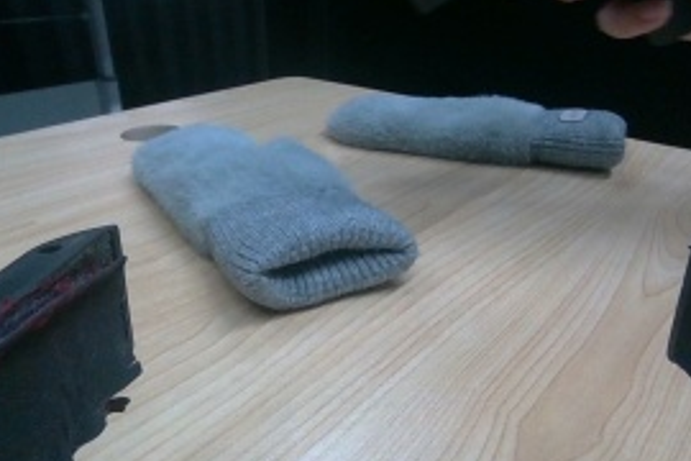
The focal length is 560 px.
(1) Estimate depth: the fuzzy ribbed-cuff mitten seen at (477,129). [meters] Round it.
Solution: 0.40 meters
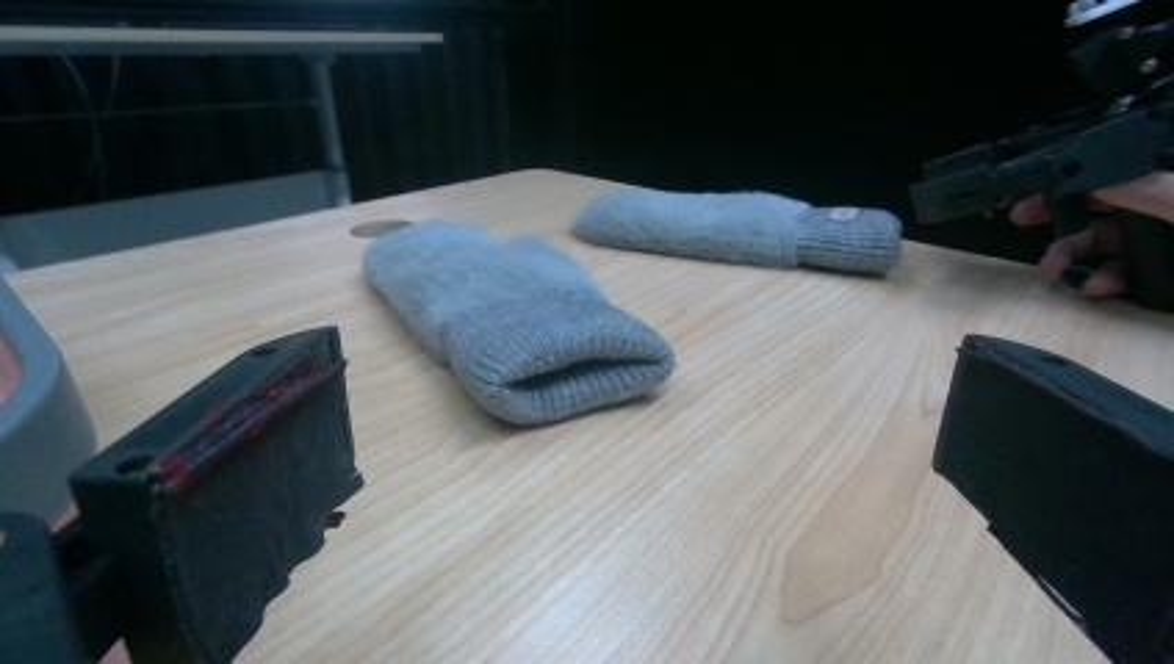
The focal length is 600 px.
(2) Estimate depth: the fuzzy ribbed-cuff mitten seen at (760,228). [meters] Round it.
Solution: 0.39 meters
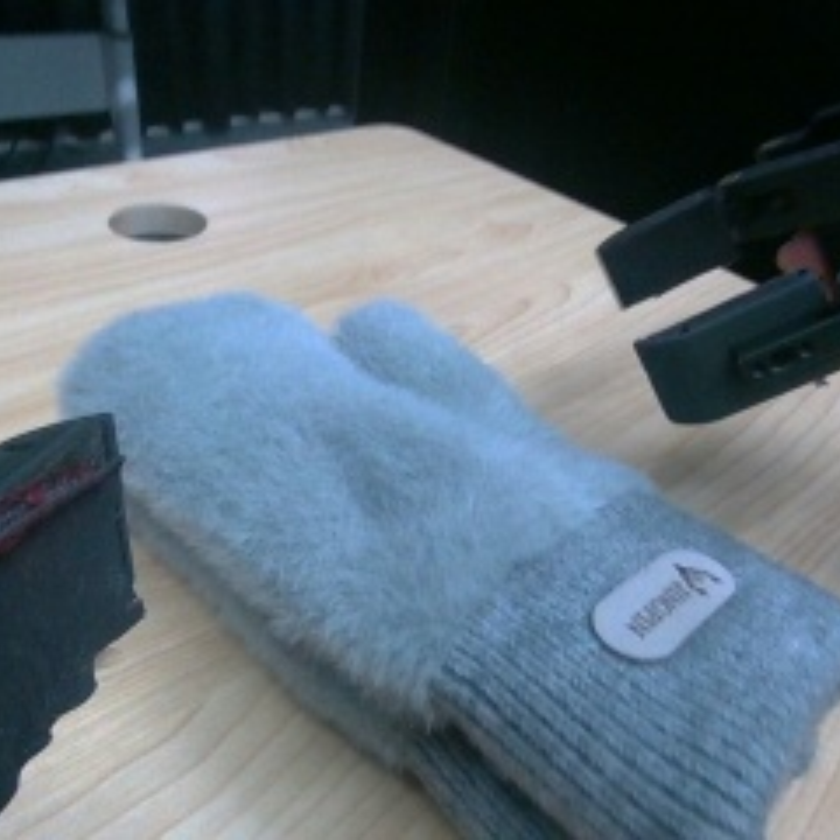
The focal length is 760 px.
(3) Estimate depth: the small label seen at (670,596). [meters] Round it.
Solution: 0.15 meters
